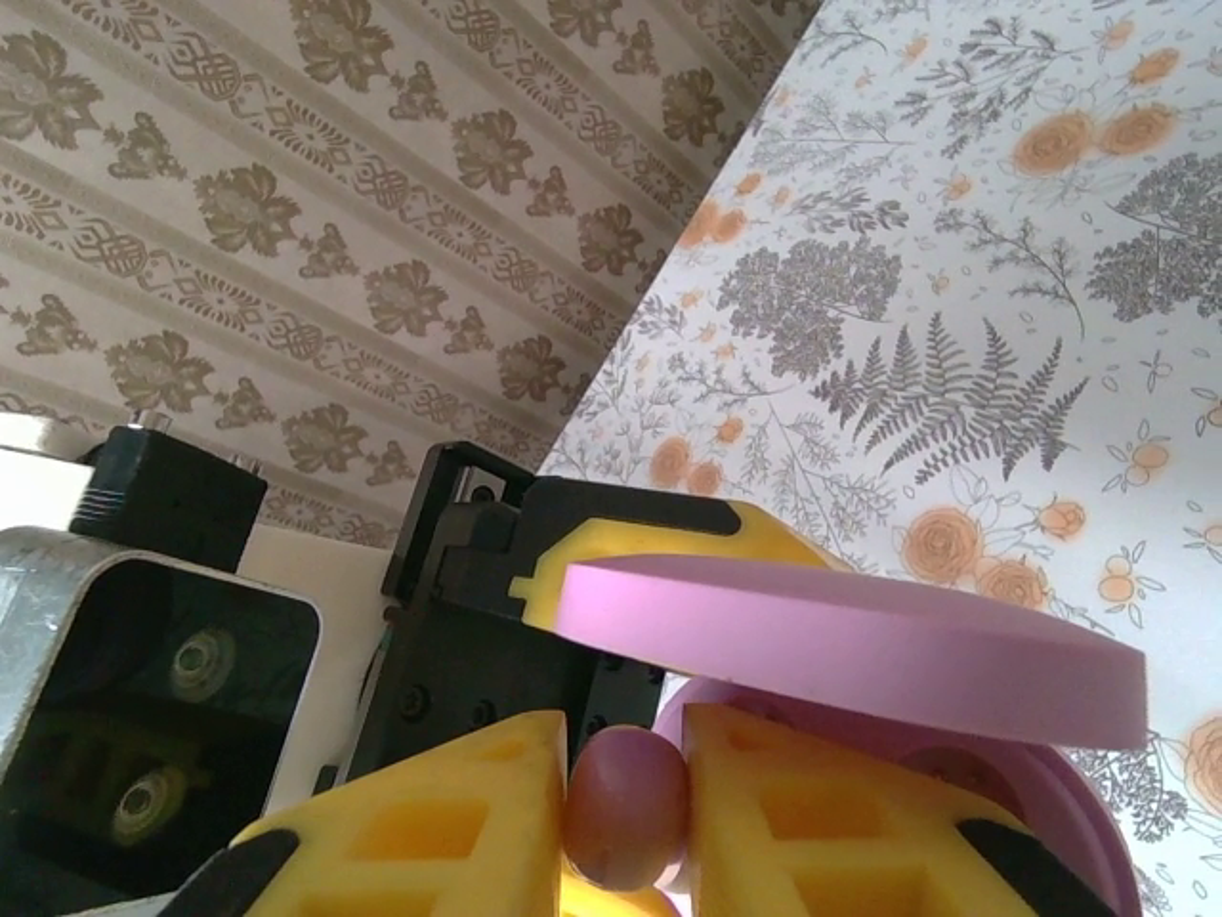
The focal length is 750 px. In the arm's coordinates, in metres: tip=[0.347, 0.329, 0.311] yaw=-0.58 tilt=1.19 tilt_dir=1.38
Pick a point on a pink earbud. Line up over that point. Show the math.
Pink earbud: at (625, 803)
Where the gripper would land: (1186, 871)
Gap right in the image ≈ 0.010 m (as if seen from straight overhead; perspective puts the point's pixel left of the landing spot)
Gap up in the image ≈ -0.009 m (as if seen from straight overhead; perspective puts the point's pixel above the landing spot)
Image right, in the arm's axes = (cos(yaw), sin(yaw)) = (cos(-0.58), sin(-0.58)) = (0.836, -0.548)
Image up, in the arm's axes = (-sin(yaw), cos(yaw)) = (0.548, 0.836)
Move = gap right * image right + gap up * image up = 0.010 * (0.836, -0.548) + (-0.009) * (0.548, 0.836) = (0.003, -0.013) m
New position = tip + move = (0.347, 0.329) + (0.003, -0.013) = (0.350, 0.316) m
Distance to move = sqrt(0.003^2 + (-0.013)^2) = 0.013 m
Lined up before the move (within 0.02 m)? 0.013 < 0.02, so yes
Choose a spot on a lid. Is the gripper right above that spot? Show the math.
Lid: at (860, 640)
Where the gripper would land: (1186, 871)
Gap right in the image ≈ 0.042 m (as if seen from straight overhead; perspective puts the point's pixel left of the landing spot)
Gap up in the image ≈ -0.002 m
Image right, in the arm's axes = (cos(yaw), sin(yaw)) = (cos(-0.58), sin(-0.58)) = (0.836, -0.548)
Image up, in the arm's axes = (-sin(yaw), cos(yaw)) = (0.548, 0.836)
Move = gap right * image right + gap up * image up = 0.042 * (0.836, -0.548) + (-0.002) * (0.548, 0.836) = (0.034, -0.025) m
New position = tip + move = (0.347, 0.329) + (0.034, -0.025) = (0.381, 0.304) m
Distance to move = sqrt(0.034^2 + (-0.025)^2) = 0.042 m
Lined up (within 0.02 m)? 0.042 >= 0.02, so no
